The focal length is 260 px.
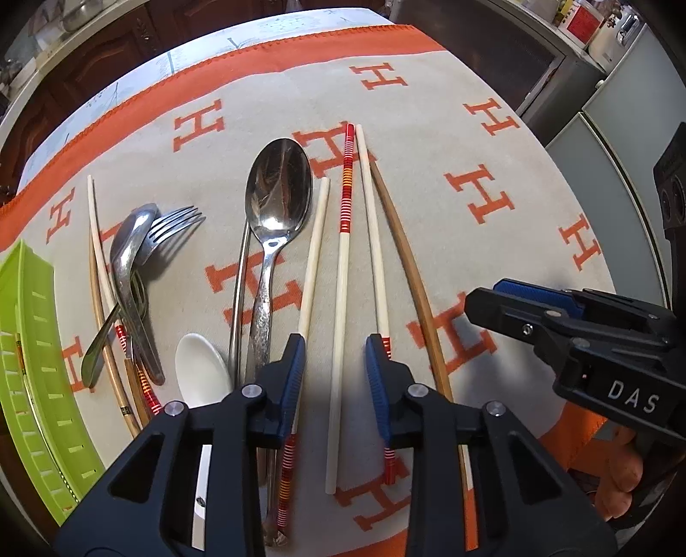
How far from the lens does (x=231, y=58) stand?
0.203 m

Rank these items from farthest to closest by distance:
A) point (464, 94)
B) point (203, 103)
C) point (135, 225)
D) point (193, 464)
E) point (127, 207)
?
point (464, 94)
point (203, 103)
point (127, 207)
point (135, 225)
point (193, 464)

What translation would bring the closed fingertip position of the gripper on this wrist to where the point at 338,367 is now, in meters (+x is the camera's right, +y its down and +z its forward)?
(0.001, 0.017, 0.003)

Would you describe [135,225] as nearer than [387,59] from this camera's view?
Yes

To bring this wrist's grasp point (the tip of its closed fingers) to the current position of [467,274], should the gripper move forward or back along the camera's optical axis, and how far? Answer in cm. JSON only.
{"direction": "forward", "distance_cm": 2.3}

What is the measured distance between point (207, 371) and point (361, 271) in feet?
0.329

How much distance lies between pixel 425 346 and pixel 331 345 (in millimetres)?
53

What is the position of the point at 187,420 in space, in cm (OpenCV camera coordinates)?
(-4.6, 4.7, 6.2)

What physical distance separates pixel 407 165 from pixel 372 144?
0.099ft

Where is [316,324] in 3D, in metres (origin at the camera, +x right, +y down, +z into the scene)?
(-0.011, 0.030, 0.139)

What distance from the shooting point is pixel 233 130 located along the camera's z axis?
172 mm

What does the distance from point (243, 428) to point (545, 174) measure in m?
0.293

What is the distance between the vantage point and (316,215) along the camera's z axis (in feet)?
0.511

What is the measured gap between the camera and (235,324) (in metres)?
0.134

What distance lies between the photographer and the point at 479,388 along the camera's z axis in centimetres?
13.4

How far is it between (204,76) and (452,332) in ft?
1.039

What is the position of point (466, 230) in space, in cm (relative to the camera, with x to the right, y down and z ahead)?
(8.8, -2.6, 16.2)

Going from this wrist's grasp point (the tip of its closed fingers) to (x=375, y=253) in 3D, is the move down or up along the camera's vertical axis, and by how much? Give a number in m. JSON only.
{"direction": "up", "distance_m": 0.044}

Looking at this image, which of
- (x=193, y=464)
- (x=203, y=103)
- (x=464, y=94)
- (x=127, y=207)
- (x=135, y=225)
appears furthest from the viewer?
(x=464, y=94)

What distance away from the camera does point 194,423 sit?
6.4cm

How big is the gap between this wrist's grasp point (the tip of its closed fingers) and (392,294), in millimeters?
41

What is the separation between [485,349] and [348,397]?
0.292ft

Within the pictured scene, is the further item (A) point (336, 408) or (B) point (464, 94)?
(B) point (464, 94)

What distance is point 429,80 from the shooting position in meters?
0.208

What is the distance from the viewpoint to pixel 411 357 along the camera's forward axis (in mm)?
138

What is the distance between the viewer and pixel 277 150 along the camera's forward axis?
14.0cm

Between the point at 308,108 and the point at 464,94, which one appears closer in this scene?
the point at 308,108
